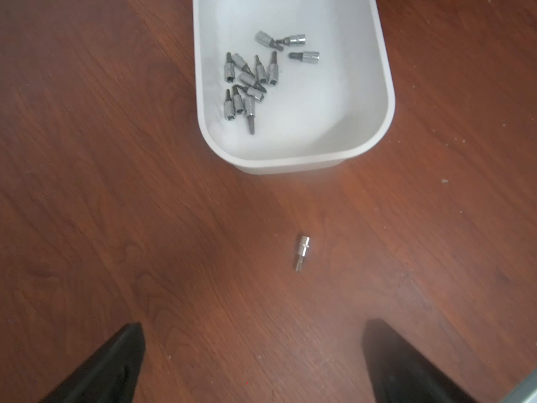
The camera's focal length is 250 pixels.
> How much up or down, in end-effector terms, separates the jaws' aim from the shallow white plastic storage box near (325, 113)? Roughly is fine. Say it as you would aloud.
Thirty-three millimetres up.
> Which way should I jog the tool to line it up with the shallow white plastic storage box, left or right?
Right.
> would 140 millimetres of forward travel leave the gripper short of the shallow white plastic storage box
Yes.
